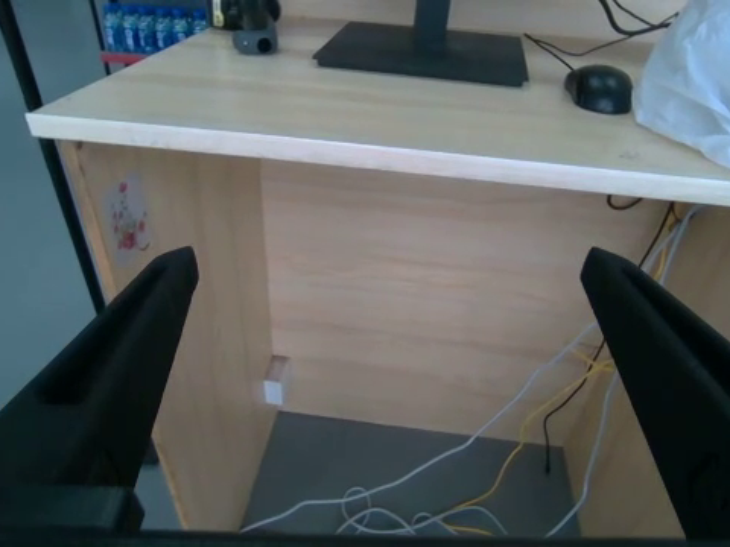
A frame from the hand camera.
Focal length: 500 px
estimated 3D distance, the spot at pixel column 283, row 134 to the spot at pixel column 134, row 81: 198 millimetres
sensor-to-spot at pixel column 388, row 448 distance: 1212 millimetres
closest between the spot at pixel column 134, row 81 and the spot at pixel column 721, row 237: the spot at pixel column 134, row 81
